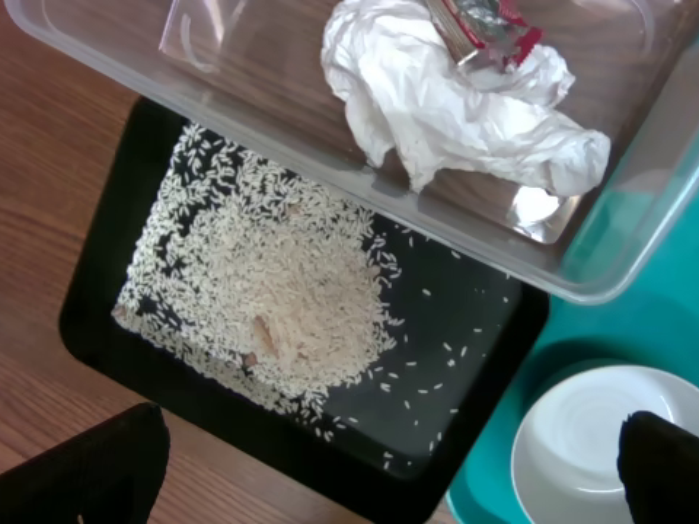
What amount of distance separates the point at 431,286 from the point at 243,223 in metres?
0.133

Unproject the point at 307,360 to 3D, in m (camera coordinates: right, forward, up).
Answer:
(-0.028, 0.333, -0.068)

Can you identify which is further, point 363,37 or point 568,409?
point 568,409

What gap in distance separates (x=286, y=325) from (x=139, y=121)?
0.521 ft

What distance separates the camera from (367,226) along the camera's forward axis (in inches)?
12.12

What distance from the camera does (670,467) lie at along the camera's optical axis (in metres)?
0.074

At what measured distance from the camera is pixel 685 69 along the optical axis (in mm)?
231

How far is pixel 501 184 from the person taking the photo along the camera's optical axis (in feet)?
0.925

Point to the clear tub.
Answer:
[628, 219]

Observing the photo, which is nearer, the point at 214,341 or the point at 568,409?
the point at 568,409

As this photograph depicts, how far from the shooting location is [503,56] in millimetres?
235

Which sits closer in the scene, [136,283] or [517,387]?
[517,387]

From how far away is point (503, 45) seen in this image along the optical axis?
0.761 ft

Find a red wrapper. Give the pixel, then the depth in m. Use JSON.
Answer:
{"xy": [490, 29], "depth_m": 0.228}

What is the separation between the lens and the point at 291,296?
0.328 metres

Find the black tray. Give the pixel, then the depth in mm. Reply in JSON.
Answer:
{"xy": [104, 304], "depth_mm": 357}

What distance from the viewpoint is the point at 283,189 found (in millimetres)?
318

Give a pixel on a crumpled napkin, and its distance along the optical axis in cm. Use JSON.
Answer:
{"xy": [452, 108], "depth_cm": 23.6}

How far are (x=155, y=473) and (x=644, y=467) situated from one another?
0.093m

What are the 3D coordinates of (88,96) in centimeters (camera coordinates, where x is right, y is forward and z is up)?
(-17.9, 34.3, 11.4)
